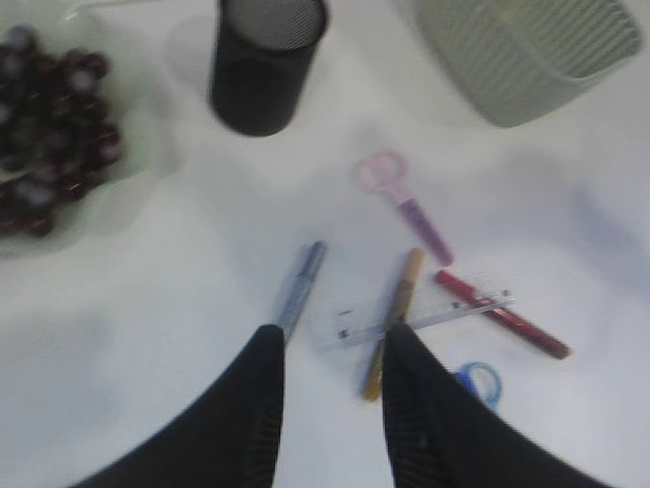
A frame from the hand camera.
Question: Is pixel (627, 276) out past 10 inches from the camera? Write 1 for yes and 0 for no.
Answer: 1

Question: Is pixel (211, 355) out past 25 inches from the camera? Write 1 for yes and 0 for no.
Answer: 0

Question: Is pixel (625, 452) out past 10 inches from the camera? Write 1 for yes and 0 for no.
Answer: 1

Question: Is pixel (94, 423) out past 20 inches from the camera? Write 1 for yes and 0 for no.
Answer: 0

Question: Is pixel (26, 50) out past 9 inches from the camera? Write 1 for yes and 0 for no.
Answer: 1

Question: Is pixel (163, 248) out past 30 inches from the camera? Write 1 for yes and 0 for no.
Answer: 0

